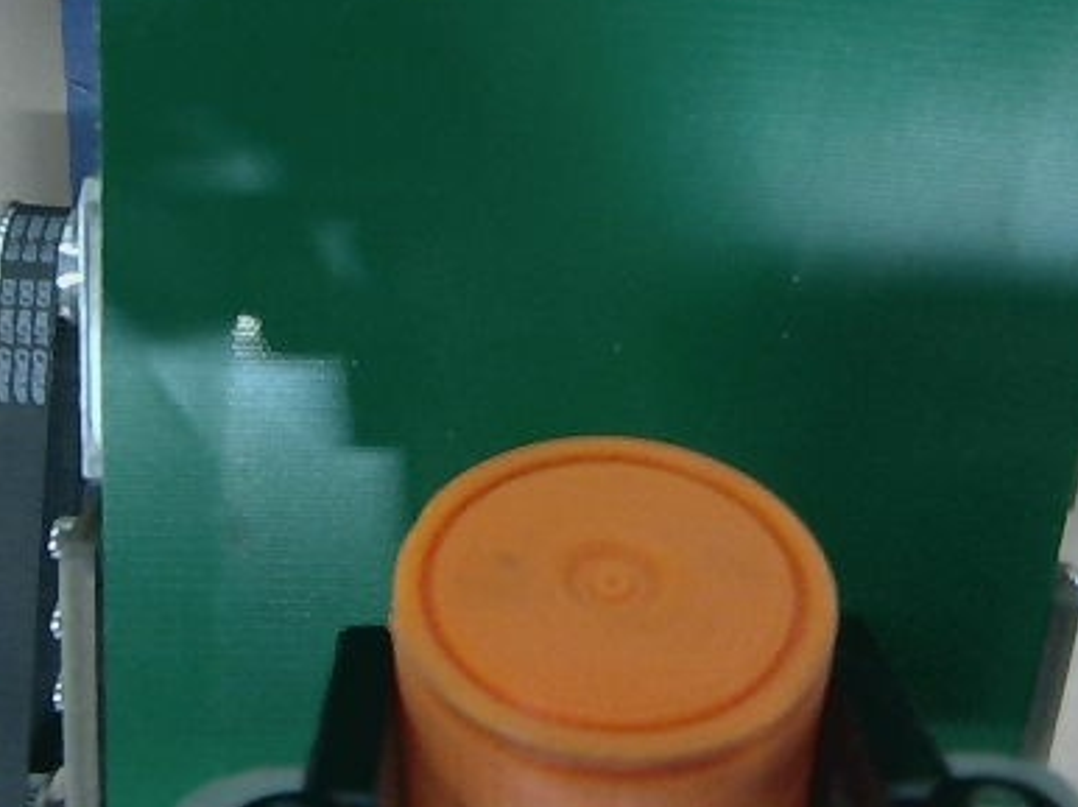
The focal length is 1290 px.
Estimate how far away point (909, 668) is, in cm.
20.7
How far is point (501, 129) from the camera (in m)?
0.18
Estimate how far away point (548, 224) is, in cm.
18.6
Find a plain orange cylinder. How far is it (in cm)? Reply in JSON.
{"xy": [615, 618], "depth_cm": 13.8}
